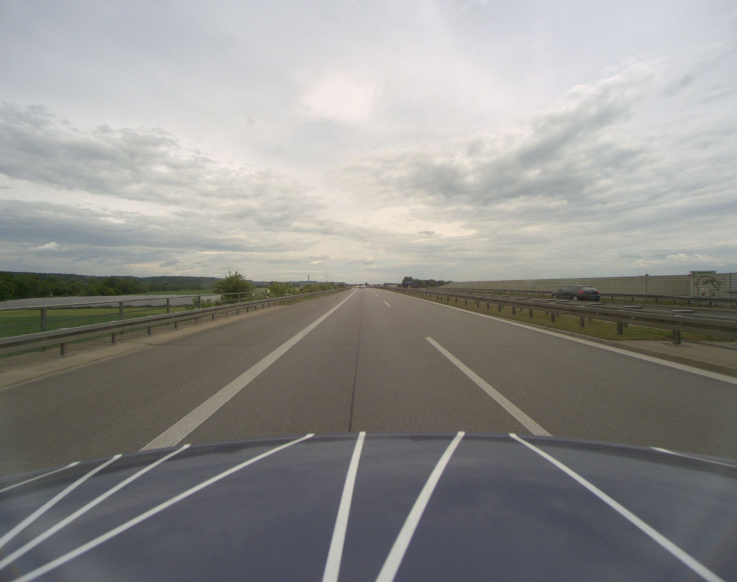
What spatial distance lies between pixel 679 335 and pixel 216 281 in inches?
1037

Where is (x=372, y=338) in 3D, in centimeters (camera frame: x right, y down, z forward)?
(11, 142, 879)

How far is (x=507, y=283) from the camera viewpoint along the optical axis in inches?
1910

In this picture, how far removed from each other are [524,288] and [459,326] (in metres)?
37.9

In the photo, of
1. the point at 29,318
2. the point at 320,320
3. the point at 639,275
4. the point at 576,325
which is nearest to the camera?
the point at 29,318

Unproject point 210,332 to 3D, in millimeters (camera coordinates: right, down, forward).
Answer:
(-6015, 1578, 10953)

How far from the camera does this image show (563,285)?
34.9 m

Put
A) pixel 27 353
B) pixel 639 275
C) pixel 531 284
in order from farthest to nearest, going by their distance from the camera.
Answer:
pixel 531 284 > pixel 639 275 > pixel 27 353

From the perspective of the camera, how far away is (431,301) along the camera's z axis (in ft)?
80.7

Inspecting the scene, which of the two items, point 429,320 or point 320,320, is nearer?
point 429,320

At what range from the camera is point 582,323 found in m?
8.82

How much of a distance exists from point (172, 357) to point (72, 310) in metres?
3.25

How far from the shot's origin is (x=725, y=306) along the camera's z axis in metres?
18.8

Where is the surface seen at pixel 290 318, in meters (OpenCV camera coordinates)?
(-4.05, 1.42, 14.95)

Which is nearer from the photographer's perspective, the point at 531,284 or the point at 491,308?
the point at 491,308

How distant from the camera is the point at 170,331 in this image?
10729 mm

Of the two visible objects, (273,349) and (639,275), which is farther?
(639,275)

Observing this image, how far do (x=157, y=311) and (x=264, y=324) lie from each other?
3.96 metres

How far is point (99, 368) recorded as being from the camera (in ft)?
20.8

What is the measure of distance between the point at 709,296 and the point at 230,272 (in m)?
34.2

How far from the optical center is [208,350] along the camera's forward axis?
7.93 metres

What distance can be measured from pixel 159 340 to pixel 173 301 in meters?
2.98

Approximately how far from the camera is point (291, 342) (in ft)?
27.8
